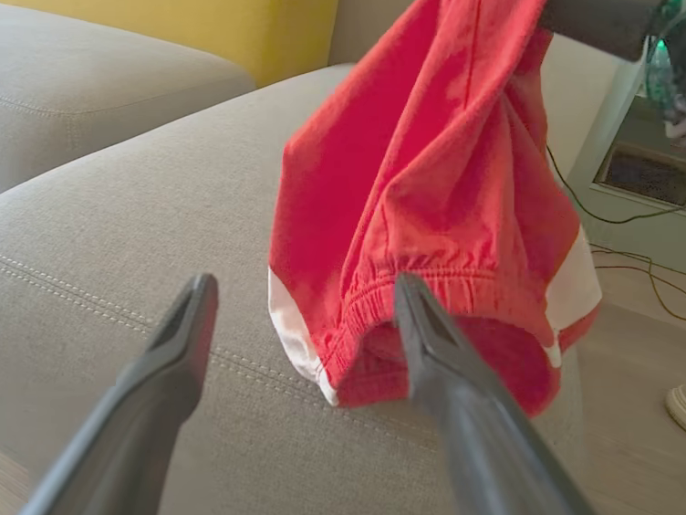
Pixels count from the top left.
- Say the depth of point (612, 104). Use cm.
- approx. 130.5 cm
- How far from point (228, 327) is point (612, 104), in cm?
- approx. 140.6 cm
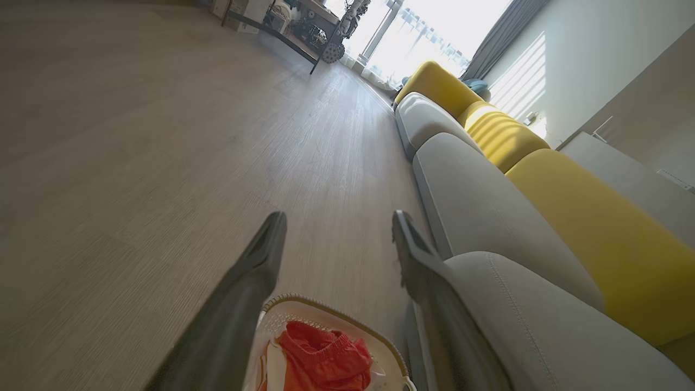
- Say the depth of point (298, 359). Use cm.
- approx. 42.8 cm
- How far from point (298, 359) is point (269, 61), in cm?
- approx. 206.1 cm
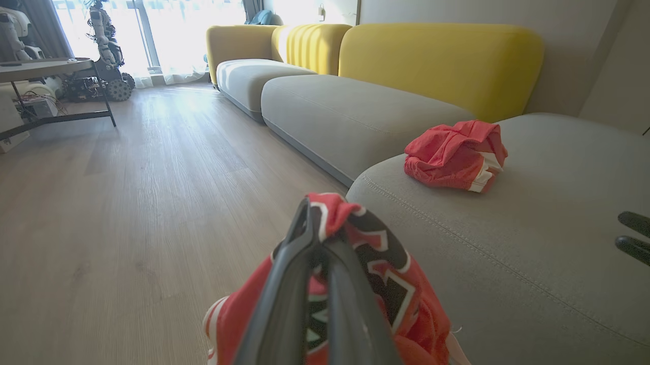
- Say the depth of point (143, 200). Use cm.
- approx. 105.4 cm
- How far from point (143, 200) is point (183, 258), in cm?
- approx. 46.0 cm
